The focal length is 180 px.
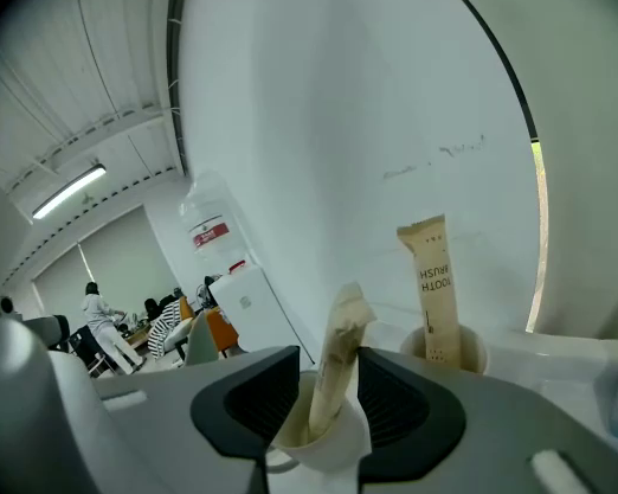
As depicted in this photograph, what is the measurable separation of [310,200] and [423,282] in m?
0.252

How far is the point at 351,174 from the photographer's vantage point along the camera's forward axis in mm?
234

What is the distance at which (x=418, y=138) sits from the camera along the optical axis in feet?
0.472

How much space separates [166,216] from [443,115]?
4.166 meters

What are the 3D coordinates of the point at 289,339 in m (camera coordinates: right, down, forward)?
(-0.130, 0.570, 1.022)

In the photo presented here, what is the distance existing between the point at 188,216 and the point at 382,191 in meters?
0.991

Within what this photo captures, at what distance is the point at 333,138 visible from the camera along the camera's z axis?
0.230 m

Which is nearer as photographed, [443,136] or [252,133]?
[443,136]

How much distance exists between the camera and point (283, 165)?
36.0 centimetres

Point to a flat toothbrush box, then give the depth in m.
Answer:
(433, 286), 0.133 m

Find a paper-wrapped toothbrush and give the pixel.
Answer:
(338,357)

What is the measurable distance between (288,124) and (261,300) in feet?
2.817

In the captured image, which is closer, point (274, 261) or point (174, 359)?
point (274, 261)

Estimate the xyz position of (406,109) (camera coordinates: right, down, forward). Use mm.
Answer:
(92, -139, 139)

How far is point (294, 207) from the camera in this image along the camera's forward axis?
0.398 m

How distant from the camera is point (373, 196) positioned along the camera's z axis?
219 mm

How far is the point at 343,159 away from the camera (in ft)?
0.763

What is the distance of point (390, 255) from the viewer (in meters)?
0.234

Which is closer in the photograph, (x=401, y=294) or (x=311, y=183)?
(x=401, y=294)
